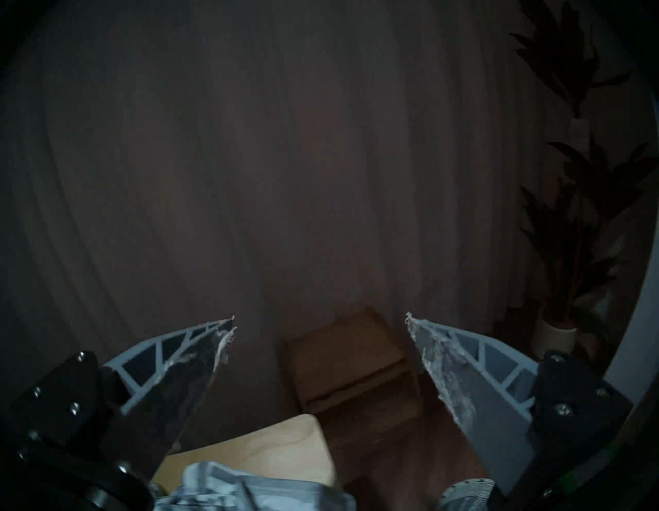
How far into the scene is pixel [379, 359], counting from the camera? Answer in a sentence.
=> Pixel [379, 359] sits 34.4 inches from the camera.
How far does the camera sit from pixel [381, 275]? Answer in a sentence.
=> From the look of it, pixel [381, 275] is 39.9 inches from the camera.
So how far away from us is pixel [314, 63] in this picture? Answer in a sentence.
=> Along the camera's viewing axis, pixel [314, 63] is 26.2 inches out.
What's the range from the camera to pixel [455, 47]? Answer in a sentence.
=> The estimated depth of pixel [455, 47] from the camera is 29.0 inches.
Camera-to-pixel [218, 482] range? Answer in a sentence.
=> The range from the camera to pixel [218, 482] is 9.6 inches.
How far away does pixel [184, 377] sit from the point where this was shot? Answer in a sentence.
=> The range from the camera to pixel [184, 377] is 2.9 inches.
